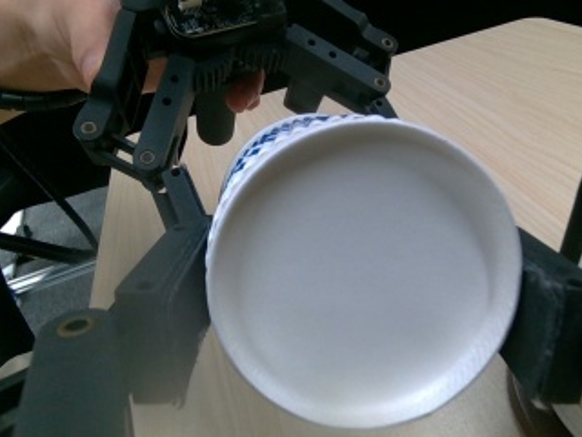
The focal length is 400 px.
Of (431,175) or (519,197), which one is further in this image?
(519,197)

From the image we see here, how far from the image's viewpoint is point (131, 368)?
71 millimetres

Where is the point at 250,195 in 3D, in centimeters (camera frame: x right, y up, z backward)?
(-0.8, 0.4, -7.4)

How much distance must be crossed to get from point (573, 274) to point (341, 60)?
0.121 metres

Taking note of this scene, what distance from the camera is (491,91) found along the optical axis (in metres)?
0.402

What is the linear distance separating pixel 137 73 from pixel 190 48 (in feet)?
0.074

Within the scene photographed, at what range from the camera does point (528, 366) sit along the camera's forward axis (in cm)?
7.6

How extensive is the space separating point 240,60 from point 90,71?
0.193 ft

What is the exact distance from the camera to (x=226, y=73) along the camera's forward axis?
0.534ft

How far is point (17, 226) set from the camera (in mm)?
1570

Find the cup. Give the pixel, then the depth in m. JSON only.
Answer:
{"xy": [362, 281], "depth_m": 0.077}

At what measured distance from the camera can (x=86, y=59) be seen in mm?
153

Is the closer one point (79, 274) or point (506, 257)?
point (506, 257)

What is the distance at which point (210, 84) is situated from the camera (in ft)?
0.527

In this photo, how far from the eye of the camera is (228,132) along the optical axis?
24.2 centimetres

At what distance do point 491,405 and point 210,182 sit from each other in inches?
11.28

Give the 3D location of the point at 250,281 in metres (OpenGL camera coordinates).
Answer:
(-0.008, -0.012, -0.077)
